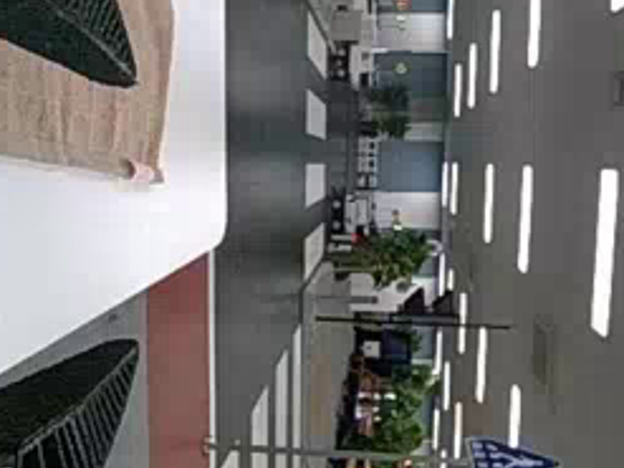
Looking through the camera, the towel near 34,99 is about 35 cm away.
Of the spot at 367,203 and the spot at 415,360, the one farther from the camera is the spot at 415,360.
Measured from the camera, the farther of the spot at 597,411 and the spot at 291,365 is the spot at 291,365.
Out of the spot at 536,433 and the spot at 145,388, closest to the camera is the spot at 145,388.
